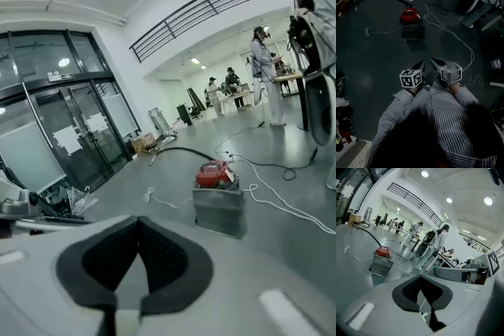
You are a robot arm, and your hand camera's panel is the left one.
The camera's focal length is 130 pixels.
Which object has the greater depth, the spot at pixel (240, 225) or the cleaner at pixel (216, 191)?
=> The spot at pixel (240, 225) is the farther one.
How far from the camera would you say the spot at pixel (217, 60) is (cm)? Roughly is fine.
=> I'd say 619 centimeters.
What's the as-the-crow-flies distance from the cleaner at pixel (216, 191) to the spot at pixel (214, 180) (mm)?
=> My estimate is 90 millimeters.
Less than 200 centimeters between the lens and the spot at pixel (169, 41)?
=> No.
